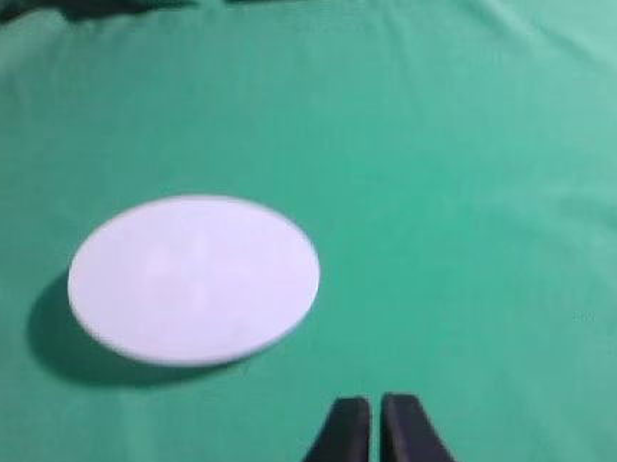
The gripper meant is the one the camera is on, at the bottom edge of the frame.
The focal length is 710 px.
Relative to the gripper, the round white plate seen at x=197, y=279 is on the left.
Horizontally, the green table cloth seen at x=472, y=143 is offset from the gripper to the right.
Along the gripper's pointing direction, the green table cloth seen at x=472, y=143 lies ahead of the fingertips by 34.2cm.
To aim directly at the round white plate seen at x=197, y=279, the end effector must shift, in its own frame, down.
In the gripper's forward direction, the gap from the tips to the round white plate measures 21.3cm.
